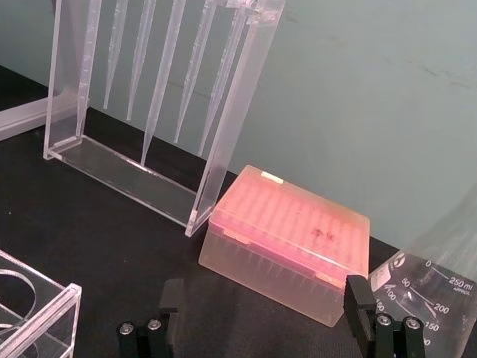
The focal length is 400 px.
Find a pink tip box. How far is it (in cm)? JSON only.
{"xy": [279, 239], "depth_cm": 26.3}
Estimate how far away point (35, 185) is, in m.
0.318
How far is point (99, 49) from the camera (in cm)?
75.8
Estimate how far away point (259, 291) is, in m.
0.282
